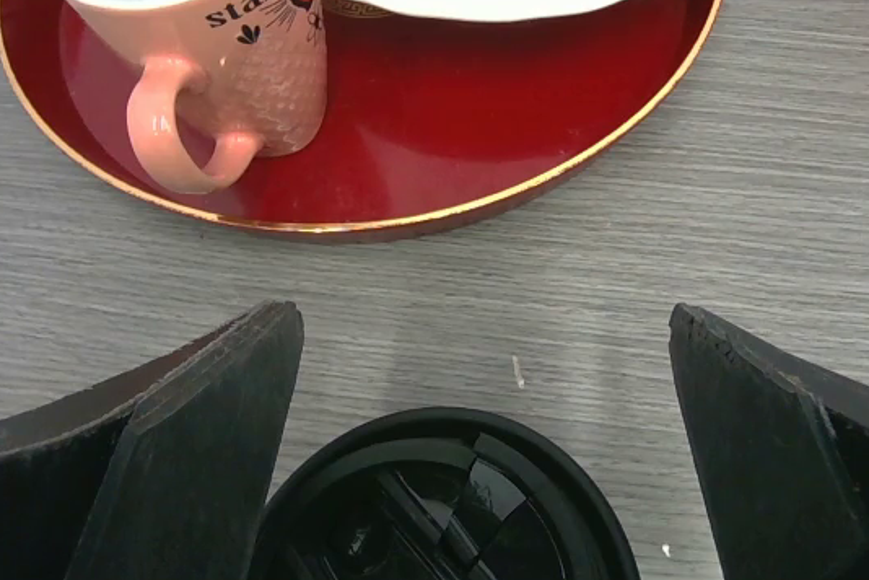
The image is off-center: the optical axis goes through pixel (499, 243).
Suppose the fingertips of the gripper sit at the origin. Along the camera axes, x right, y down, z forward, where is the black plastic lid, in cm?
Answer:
(-0.9, 3.9, -1.7)
